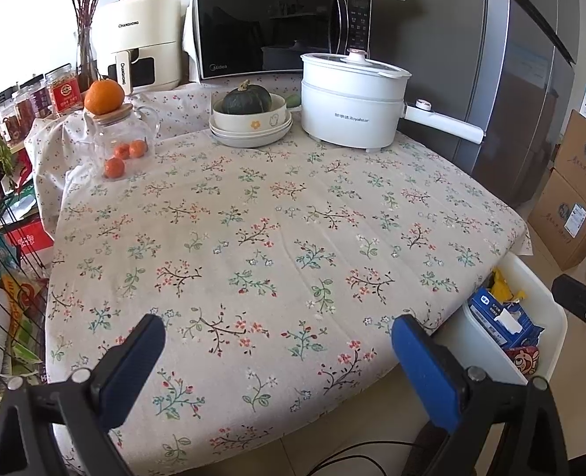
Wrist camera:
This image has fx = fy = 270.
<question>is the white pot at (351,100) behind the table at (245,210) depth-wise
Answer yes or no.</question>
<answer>yes</answer>
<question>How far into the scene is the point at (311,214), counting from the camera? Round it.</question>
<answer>15 inches</answer>
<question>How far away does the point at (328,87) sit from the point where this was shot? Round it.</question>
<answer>17 inches</answer>
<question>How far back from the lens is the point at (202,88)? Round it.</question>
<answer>22 inches</answer>
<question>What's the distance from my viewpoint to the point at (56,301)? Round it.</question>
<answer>9 inches</answer>
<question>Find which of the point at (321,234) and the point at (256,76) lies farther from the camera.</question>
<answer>the point at (256,76)</answer>
